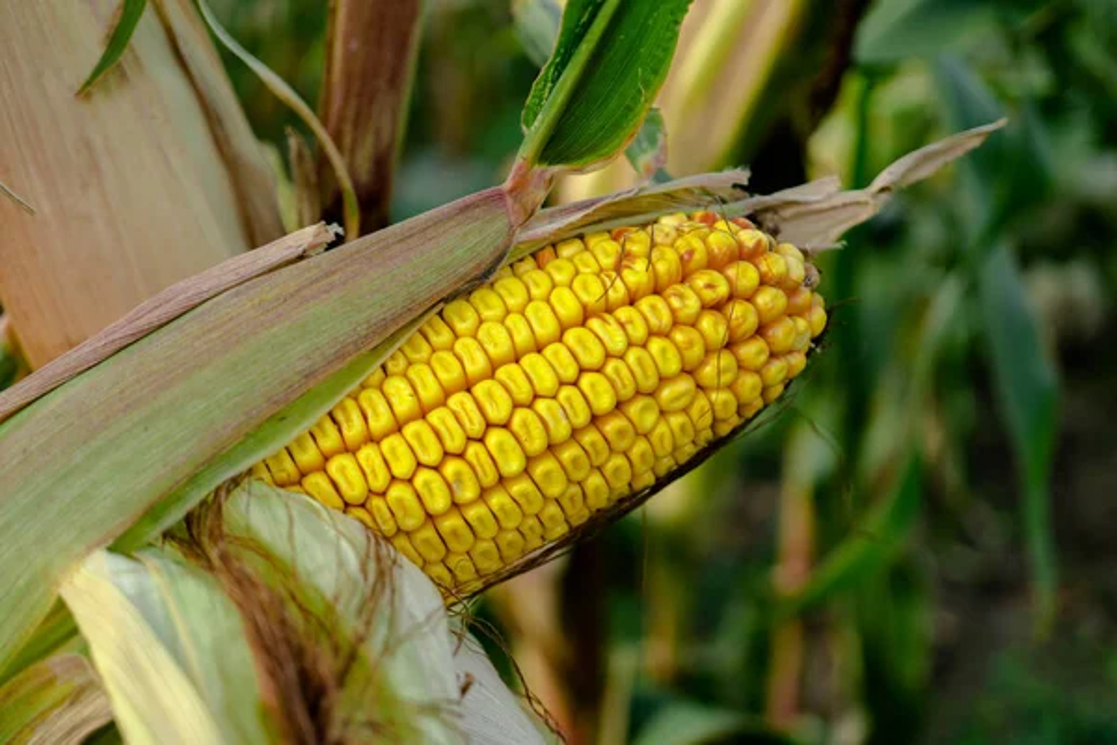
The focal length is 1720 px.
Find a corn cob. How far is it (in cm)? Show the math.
Position in the image: (561, 392)
Edges: (326, 503), (812, 269)
Span in the image = √((812 - 326)² + (503 - 269)²) = 539 px
Real span ≈ 11.0 cm
Distance = focal length × real span / span in the image = 1720 × 11.0 / 539 = 35.1 cm
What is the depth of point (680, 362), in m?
0.35
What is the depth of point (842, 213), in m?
0.37
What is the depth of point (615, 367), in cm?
34.9
